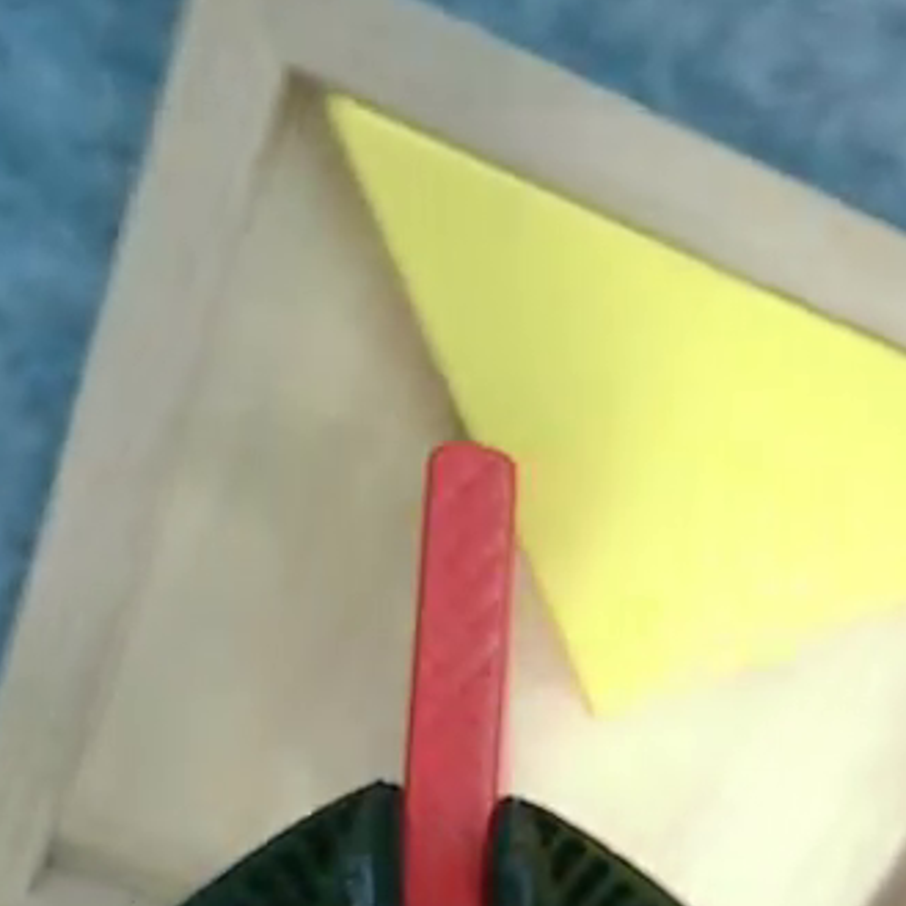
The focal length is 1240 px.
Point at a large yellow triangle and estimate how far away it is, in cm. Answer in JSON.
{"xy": [711, 458], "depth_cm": 12.4}
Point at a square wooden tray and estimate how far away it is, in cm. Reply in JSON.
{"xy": [103, 541], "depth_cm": 13.2}
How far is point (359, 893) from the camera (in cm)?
10.9
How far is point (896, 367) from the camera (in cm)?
12.1
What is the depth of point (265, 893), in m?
0.10
